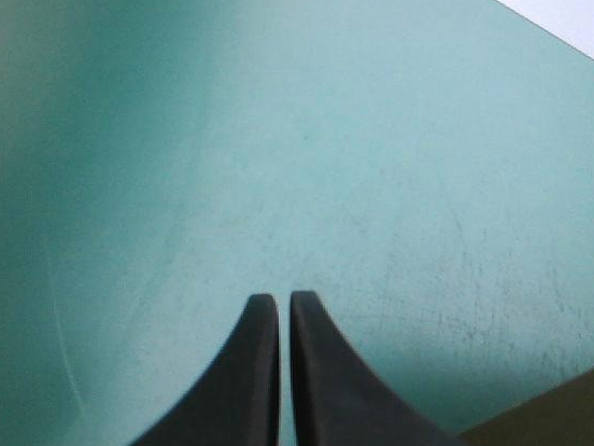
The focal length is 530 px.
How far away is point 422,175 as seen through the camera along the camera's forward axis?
0.428 meters

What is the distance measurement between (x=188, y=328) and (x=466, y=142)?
28.3cm

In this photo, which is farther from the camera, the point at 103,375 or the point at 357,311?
the point at 357,311

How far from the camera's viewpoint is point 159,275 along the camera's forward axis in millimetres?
320

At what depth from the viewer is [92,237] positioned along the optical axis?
12.21 inches

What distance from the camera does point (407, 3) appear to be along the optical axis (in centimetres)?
47.8

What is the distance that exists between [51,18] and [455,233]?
12.96 inches

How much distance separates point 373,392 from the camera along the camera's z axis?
0.260 ft

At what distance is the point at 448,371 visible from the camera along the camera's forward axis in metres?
0.387

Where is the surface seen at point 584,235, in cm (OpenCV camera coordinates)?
(25.3, 1.0, 48.5)

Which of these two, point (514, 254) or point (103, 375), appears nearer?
point (103, 375)

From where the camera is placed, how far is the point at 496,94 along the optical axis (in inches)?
19.32

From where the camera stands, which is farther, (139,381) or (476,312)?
(476,312)

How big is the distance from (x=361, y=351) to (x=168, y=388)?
0.128m

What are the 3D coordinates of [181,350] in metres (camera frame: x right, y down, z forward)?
(-0.067, 0.074, 0.314)

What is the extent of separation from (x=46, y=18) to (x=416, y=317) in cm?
32.2

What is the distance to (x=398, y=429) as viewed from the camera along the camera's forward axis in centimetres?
6.9

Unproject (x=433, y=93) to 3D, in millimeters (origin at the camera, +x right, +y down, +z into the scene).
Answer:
(117, -112, 458)

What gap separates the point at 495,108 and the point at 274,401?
0.449 metres

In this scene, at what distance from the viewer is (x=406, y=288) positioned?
0.391m

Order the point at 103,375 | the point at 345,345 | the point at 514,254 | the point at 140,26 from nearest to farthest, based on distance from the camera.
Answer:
the point at 345,345
the point at 103,375
the point at 140,26
the point at 514,254

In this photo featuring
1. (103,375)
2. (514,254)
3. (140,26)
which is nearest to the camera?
(103,375)

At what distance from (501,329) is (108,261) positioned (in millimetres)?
292
